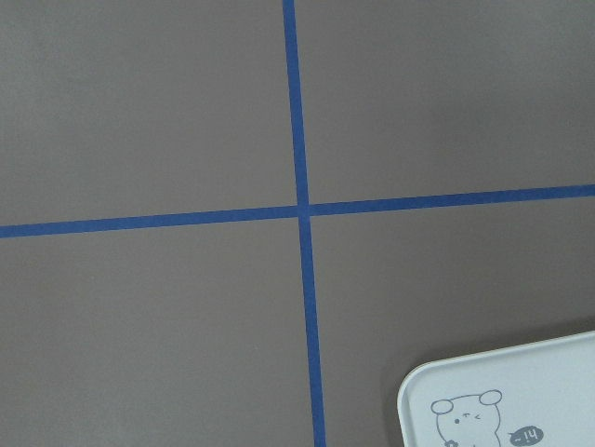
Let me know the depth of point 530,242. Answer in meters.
Somewhere near 0.365 m.
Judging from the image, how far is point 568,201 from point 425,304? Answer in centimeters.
~15.0 cm
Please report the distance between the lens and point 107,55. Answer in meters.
Close to 0.365 m.
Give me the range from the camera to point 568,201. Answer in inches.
The camera is 14.4 in from point 568,201.
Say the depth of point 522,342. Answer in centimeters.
That's 36.4 cm.
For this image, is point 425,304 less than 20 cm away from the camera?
no
